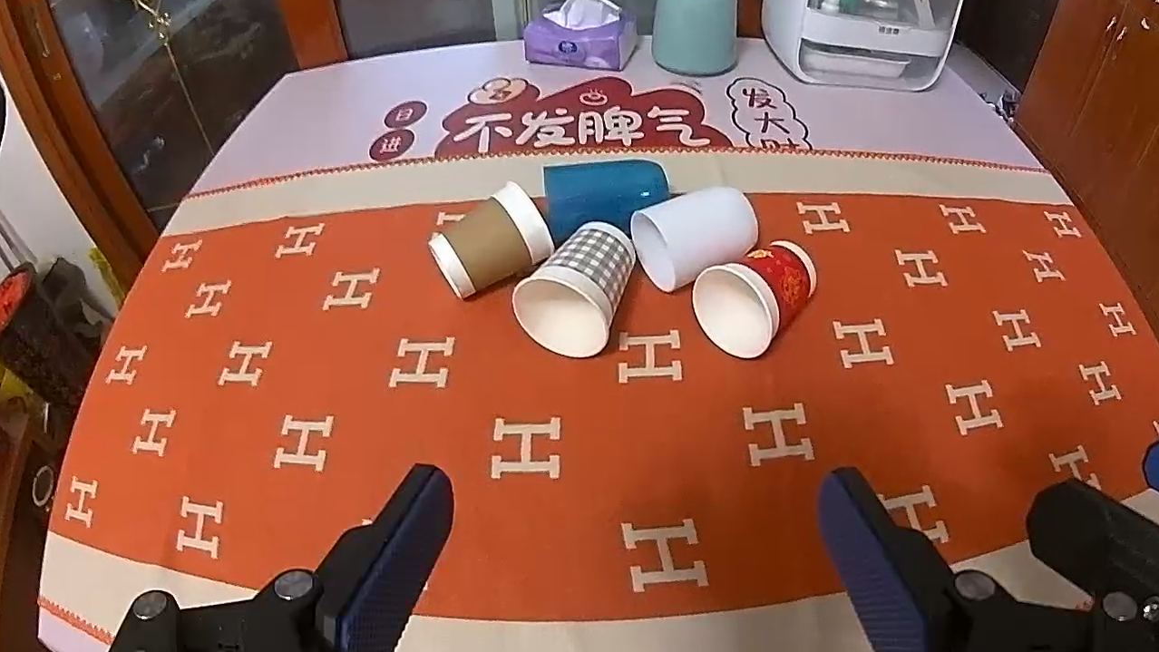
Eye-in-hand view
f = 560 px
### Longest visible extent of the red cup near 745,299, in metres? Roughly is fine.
Best guess, 0.10 m.

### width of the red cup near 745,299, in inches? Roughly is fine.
I'd estimate 2 in.

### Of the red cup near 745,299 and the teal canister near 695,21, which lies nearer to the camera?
I'd say the red cup.

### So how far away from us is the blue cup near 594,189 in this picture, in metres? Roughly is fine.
Roughly 0.45 m.

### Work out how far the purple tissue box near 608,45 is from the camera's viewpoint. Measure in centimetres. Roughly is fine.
Depth: 68 cm.

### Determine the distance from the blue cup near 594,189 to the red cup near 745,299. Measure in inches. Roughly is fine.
I'd say 6 in.

